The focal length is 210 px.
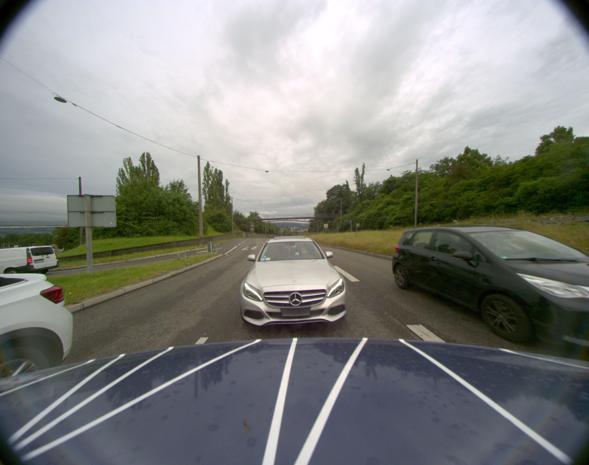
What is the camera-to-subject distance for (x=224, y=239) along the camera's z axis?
38761 mm

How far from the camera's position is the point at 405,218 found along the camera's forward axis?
37.8m

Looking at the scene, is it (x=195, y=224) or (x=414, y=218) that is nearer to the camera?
(x=195, y=224)

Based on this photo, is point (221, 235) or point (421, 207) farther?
point (221, 235)

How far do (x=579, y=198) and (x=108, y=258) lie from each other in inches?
1569

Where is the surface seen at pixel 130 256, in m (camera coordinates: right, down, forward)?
(-14.55, 1.91, 18.19)

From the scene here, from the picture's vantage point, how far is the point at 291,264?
479 cm

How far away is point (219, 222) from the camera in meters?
48.6

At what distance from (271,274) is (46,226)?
80608 millimetres

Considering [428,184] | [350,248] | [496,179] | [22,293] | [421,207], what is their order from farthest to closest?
[428,184], [421,207], [496,179], [350,248], [22,293]

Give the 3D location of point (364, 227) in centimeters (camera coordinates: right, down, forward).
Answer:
(1740, -195, 5226)

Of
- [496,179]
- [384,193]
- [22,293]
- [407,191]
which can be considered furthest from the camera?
[384,193]

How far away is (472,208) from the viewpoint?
25.3m

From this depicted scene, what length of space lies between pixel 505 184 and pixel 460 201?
4428 millimetres

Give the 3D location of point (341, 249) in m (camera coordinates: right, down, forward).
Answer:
(4.05, 1.29, 18.15)

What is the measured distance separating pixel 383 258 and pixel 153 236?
2816 centimetres

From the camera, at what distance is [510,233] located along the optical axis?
695 centimetres

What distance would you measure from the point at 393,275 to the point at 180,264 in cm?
1056

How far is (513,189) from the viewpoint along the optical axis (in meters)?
22.3

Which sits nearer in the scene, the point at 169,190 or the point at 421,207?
the point at 421,207

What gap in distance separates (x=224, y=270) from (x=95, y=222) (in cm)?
651

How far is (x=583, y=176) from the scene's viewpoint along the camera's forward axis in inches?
647

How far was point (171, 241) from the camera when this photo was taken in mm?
22677
